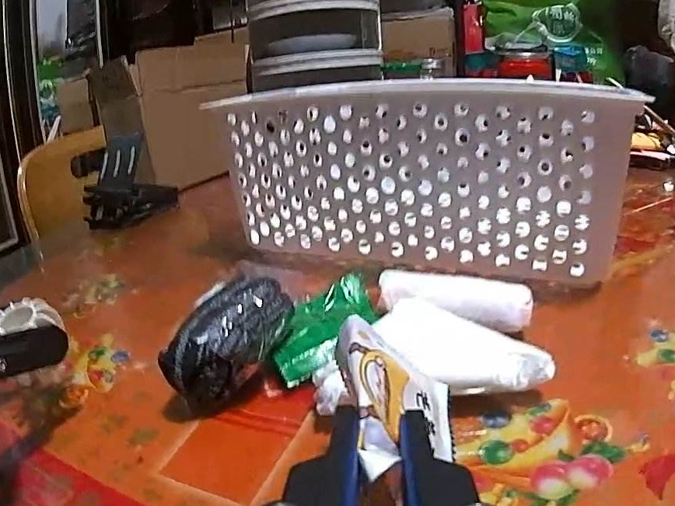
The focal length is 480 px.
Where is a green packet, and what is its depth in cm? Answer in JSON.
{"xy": [320, 323], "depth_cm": 24.5}
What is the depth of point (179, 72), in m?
0.556
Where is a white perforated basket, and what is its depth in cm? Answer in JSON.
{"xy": [428, 178], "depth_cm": 27.0}
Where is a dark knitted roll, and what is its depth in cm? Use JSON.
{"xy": [223, 343], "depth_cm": 19.5}
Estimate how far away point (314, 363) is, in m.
0.223
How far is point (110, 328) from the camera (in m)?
0.283
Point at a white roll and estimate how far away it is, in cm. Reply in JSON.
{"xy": [455, 298], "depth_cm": 23.5}
